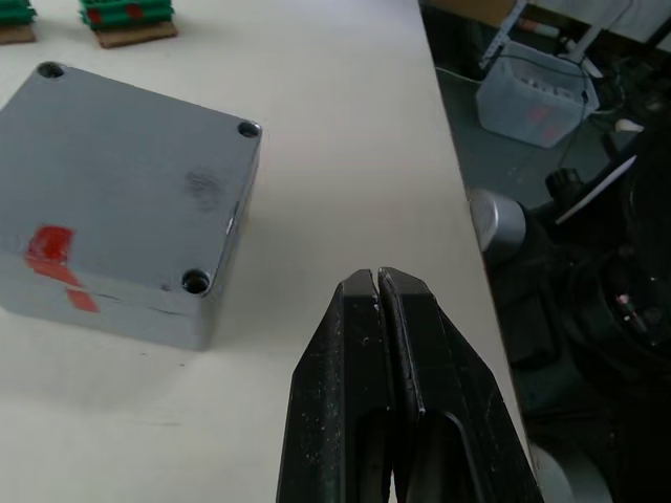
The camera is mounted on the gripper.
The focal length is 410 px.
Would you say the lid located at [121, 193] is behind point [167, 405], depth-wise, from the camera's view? No.
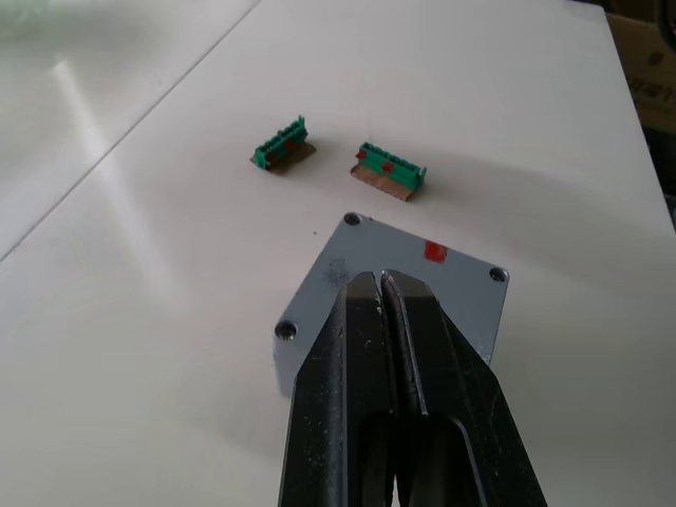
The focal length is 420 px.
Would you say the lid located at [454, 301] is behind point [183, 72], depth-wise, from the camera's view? No.
